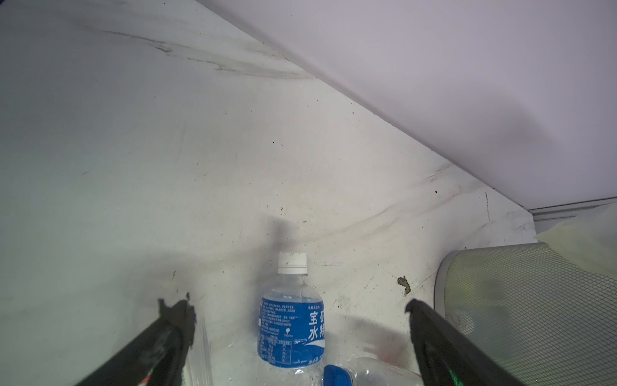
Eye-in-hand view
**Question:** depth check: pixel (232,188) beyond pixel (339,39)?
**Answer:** nope

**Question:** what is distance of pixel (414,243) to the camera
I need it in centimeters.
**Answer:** roughly 38.0 cm

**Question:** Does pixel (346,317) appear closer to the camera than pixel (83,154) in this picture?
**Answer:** nope

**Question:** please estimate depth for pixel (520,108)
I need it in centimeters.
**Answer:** roughly 39.1 cm

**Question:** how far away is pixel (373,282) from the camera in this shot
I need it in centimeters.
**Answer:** roughly 31.8 cm

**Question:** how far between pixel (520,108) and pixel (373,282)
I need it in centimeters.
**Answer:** roughly 39.0 cm

